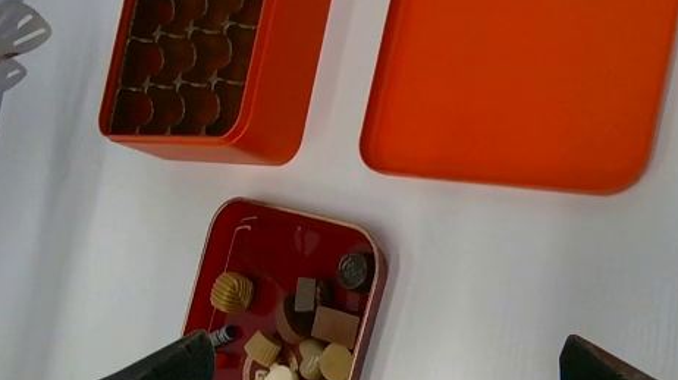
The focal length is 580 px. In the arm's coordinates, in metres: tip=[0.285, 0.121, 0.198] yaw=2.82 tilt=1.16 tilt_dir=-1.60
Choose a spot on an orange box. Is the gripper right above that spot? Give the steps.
Orange box: at (228, 2)
Where the gripper would land: (580, 369)
Gap right in the image ≈ -0.232 m
Gap up in the image ≈ 0.275 m
Image right, in the arm's axes = (cos(yaw), sin(yaw)) = (cos(2.82), sin(2.82)) = (-0.949, 0.316)
Image up, in the arm's axes = (-sin(yaw), cos(yaw)) = (-0.316, -0.949)
Move = gap right · image right + gap up · image up = -0.232 · (-0.949, 0.316) + 0.275 · (-0.316, -0.949) = (0.133, -0.334) m
Goal = tip + move = (0.285, 0.121) + (0.133, -0.334) = (0.418, -0.213) m
Distance to move = √(0.133² + (-0.334)²) = 0.360 m
Lined up (within 0.02 m)? 0.360 ≥ 0.02, so no
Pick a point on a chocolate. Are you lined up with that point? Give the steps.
Chocolate: at (355, 269)
Where the gripper would land: (580, 369)
Gap right in the image ≈ -0.134 m
Gap up in the image ≈ 0.065 m
Image right, in the arm's axes = (cos(yaw), sin(yaw)) = (cos(2.82), sin(2.82)) = (-0.949, 0.316)
Image up, in the arm's axes = (-sin(yaw), cos(yaw)) = (-0.316, -0.949)
Move = gap right · image right + gap up · image up = -0.134 · (-0.949, 0.316) + 0.065 · (-0.316, -0.949) = (0.107, -0.104) m
Goal = tip + move = (0.285, 0.121) + (0.107, -0.104) = (0.392, 0.017) m
Distance to move = √(0.107² + (-0.104)²) = 0.149 m
Lined up (within 0.02 m)? 0.149 ≥ 0.02, so no
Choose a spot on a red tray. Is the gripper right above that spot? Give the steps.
Red tray: at (278, 247)
Where the gripper would land: (580, 369)
Gap right in the image ≈ -0.215 m
Gap up in the image ≈ 0.093 m
Image right, in the arm's axes = (cos(yaw), sin(yaw)) = (cos(2.82), sin(2.82)) = (-0.949, 0.316)
Image up, in the arm's axes = (-sin(yaw), cos(yaw)) = (-0.316, -0.949)
Move = gap right · image right + gap up · image up = -0.215 · (-0.949, 0.316) + 0.093 · (-0.316, -0.949) = (0.175, -0.156) m
Goal = tip + move = (0.285, 0.121) + (0.175, -0.156) = (0.460, -0.035) m
Distance to move = √(0.175² + (-0.156)²) = 0.234 m
Lined up (within 0.02 m)? 0.234 ≥ 0.02, so no
